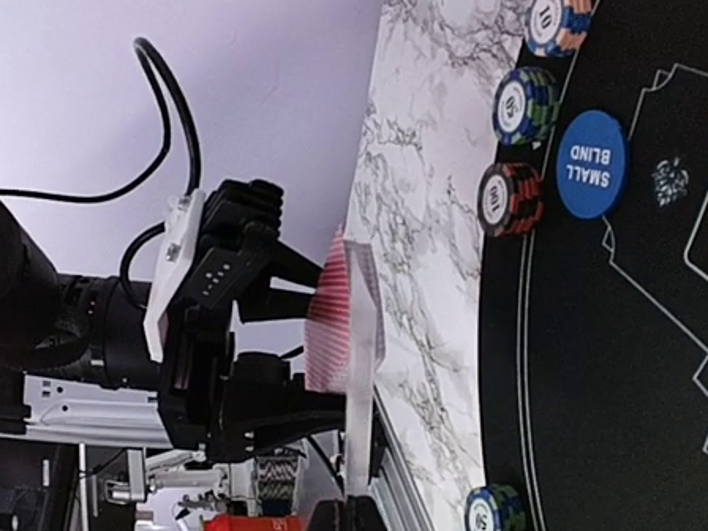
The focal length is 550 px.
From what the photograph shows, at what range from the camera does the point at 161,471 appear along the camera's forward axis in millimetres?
1295

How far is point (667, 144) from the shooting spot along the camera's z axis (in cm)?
18.2

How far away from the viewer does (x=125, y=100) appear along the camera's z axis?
1.905ft

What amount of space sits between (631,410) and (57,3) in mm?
649

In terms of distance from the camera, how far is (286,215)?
0.701 meters

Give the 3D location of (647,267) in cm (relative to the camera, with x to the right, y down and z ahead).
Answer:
(11.6, 0.2, 19.4)

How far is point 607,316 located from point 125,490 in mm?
986

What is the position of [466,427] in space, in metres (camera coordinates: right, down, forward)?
(0.073, 0.104, 0.336)

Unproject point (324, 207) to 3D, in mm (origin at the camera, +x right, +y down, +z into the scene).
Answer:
(-38, -75, 707)

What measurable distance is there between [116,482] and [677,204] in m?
1.031

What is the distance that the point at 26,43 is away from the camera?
51.6 cm

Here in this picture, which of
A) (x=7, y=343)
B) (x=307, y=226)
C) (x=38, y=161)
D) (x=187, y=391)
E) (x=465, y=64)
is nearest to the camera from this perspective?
(x=7, y=343)

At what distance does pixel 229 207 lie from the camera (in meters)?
0.190

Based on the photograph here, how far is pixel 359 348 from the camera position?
0.731 feet

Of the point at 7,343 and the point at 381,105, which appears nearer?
the point at 7,343

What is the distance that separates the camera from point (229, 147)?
64.0 cm

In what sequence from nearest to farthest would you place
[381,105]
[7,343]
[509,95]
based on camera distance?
[7,343] → [509,95] → [381,105]

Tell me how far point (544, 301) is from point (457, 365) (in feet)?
0.363

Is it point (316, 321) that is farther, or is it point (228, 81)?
point (228, 81)

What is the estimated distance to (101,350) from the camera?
23.9 cm

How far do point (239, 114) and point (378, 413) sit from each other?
0.375m

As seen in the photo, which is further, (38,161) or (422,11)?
(38,161)

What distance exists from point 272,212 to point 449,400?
223 mm
